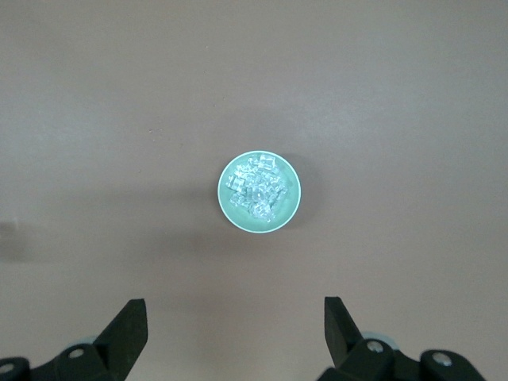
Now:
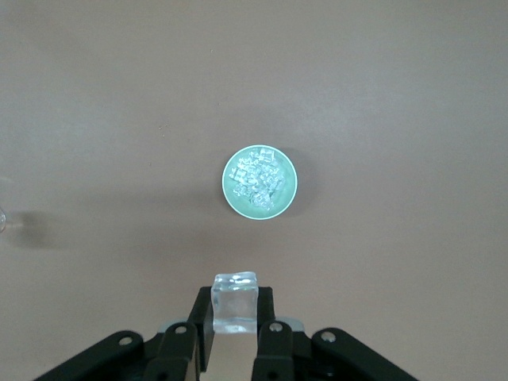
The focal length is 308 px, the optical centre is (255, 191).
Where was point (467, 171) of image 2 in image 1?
[488, 180]
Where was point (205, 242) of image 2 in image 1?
[199, 256]
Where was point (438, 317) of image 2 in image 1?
[455, 338]
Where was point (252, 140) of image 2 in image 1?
[251, 146]
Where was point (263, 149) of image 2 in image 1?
[263, 155]
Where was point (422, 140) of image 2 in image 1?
[438, 145]
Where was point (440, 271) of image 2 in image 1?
[457, 288]
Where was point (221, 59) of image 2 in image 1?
[217, 56]
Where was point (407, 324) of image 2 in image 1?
[421, 346]
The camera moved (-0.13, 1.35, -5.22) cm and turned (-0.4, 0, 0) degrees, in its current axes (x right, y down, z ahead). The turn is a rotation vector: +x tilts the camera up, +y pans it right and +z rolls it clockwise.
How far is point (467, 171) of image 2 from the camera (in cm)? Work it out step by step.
Same point in image 1: (488, 180)
Lens distortion: small
With the camera's turn undone = (488, 180) rotated by (0.4, 0, 0) degrees = (488, 178)
Parallax in x = 488 − 467 = 21 px
Pixels from centre = 488 − 255 = 233 px
Depth = (focal length × move right − pixels from centre × move ahead) / parallax = (308 × (-0.13) − 233 × (-5.22)) / 21 = (-40.04 − (-1216.26)) / 21 = 1176.22 / 21 = 56.0 cm
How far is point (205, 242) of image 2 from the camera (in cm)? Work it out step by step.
Same point in image 1: (199, 256)
Lens distortion: small
With the camera's turn undone = (199, 256) rotated by (0.4, 0, 0) degrees = (199, 254)
Parallax in y = 254 − 242 = 12 px
Pixels from centre = 254 − 191 = 63 px
Depth = (focal length × move down − pixels from centre × move ahead) / parallax = (308 × 1.35 − 63 × (-5.22)) / 12 = (415.8 − (-328.86)) / 12 = 744.66 / 12 = 62.1 cm
